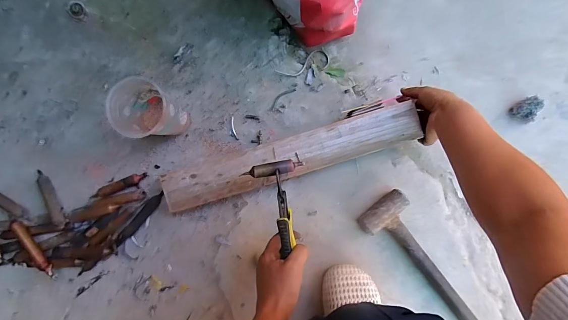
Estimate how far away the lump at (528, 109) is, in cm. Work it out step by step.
Edges: (536, 95), (517, 120)
Actual span ≈ 6.6 cm
Span in pixels = √((536 − 517)² + (120 − 95)²) = 31 px
Focal length ≈ 290 px
Depth = focal length × actual span / span in pixels = 290 × 6.6 / 31 = 61.7 cm
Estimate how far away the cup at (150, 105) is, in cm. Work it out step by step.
Edges: (106, 114), (189, 114)
Actual span ≈ 14.0 cm
Span in pixels = 189 − 106 = 83 px
Depth = focal length × actual span / span in pixels = 290 × 14.0 / 83 = 48.9 cm
